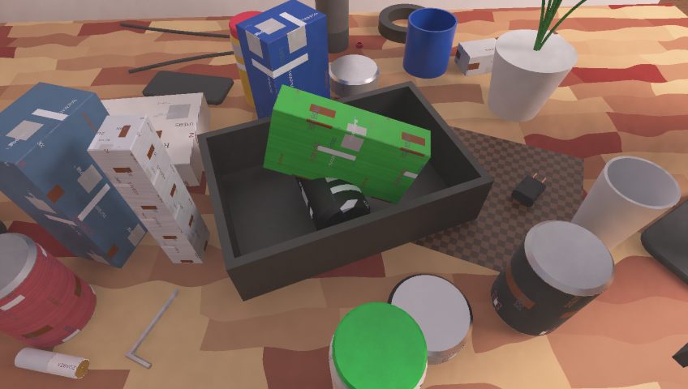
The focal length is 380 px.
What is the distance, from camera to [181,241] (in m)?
0.41

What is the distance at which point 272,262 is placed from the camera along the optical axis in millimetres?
380

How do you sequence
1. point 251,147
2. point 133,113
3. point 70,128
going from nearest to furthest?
point 70,128 → point 251,147 → point 133,113

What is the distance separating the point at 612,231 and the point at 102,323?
21.47 inches

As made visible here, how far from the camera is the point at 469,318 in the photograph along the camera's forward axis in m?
0.37

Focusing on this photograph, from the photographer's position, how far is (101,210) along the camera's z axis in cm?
39.9

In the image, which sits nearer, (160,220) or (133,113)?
(160,220)

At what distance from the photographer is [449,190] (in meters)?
0.42

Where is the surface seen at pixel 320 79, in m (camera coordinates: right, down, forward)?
(-0.034, -0.161, 0.533)

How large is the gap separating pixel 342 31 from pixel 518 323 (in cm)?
55.7

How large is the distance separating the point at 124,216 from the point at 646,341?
0.57 meters

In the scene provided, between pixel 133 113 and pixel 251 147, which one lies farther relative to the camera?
pixel 133 113

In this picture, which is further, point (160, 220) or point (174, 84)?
point (174, 84)

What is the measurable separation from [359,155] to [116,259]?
0.990ft

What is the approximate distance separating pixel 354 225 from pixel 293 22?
0.860 ft

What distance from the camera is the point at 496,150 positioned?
55.8cm

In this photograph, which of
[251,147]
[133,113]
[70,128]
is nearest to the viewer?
[70,128]

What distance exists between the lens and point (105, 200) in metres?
0.40

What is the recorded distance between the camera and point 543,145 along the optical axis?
0.56 meters

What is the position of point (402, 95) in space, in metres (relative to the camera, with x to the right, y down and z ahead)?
(0.084, -0.141, 0.542)

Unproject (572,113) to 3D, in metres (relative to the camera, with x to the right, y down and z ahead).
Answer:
(0.364, -0.129, 0.607)

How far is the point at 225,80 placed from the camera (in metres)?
0.66

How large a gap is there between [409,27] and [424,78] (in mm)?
89
